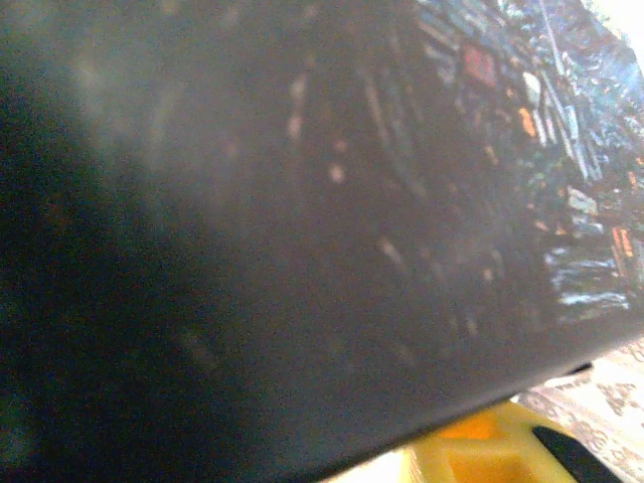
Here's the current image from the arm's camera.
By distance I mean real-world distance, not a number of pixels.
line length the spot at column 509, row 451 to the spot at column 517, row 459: 0.002 meters
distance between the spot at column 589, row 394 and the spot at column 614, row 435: 0.053 meters
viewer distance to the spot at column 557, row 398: 0.582 meters
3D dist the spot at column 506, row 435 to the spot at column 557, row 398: 0.641 meters
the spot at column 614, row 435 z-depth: 0.525 meters
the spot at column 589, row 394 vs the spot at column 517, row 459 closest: The spot at column 517, row 459
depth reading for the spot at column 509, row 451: 0.060 meters
